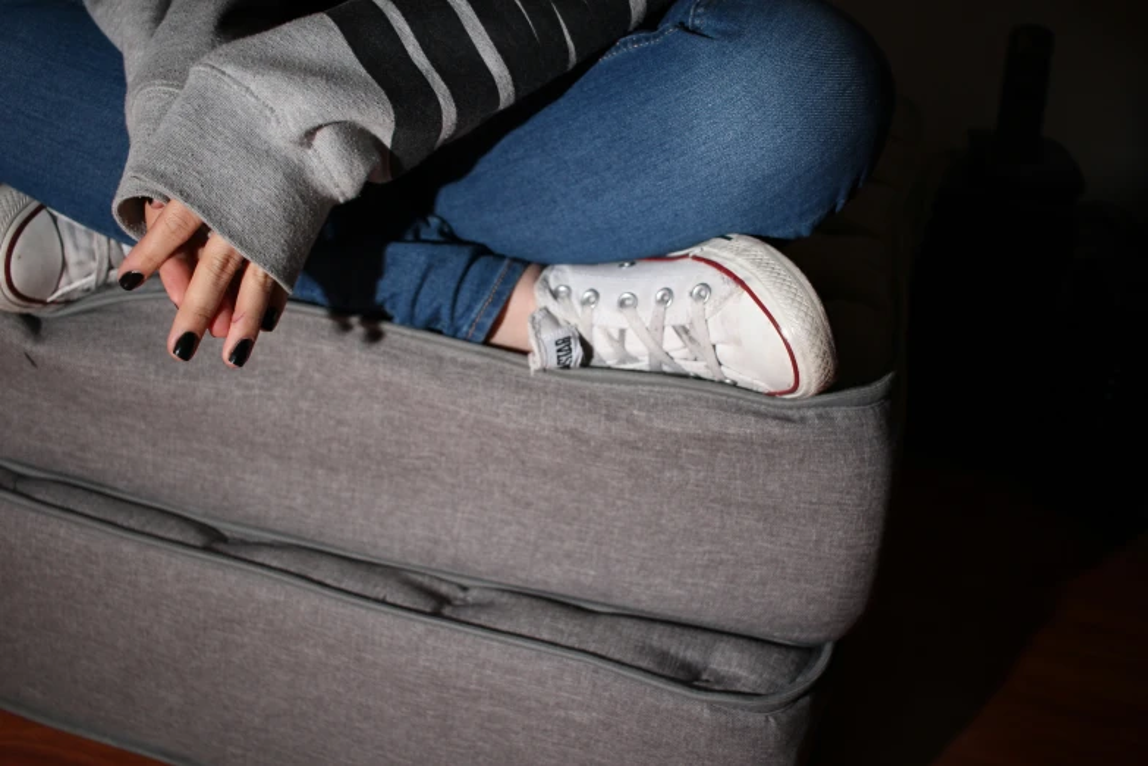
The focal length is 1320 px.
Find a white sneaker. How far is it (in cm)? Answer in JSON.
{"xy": [691, 317], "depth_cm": 78.4}
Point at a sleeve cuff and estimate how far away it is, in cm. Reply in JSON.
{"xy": [233, 175], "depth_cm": 68.3}
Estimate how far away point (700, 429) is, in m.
0.772
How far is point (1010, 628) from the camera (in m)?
1.088
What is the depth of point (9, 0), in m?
0.873
